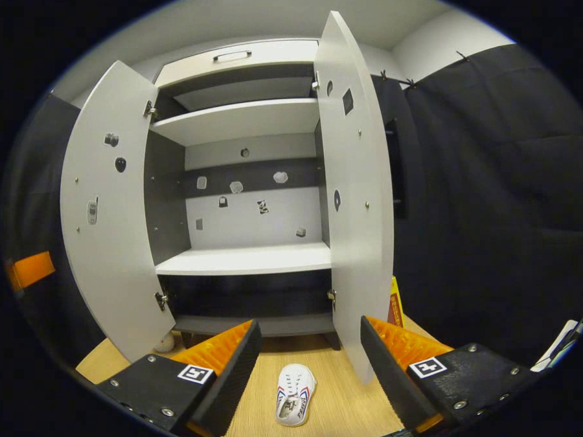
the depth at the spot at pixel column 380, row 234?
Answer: Around 7.9 in
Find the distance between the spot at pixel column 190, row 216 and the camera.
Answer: Around 28.7 in
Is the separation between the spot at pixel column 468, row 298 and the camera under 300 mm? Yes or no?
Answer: No
